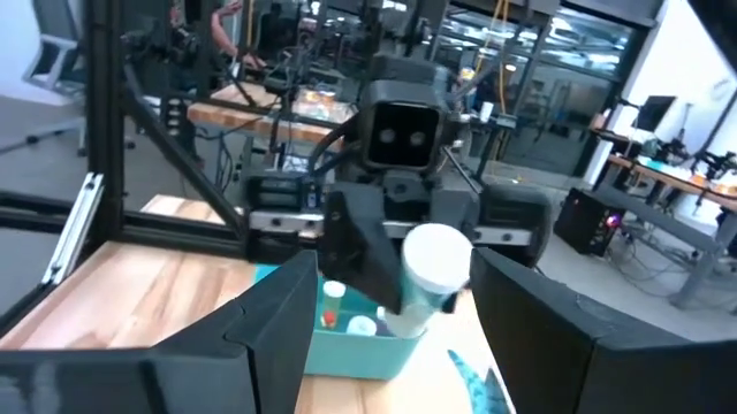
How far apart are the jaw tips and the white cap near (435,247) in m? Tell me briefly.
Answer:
Right now, the white cap near (435,247) is 0.04 m from the gripper tips.
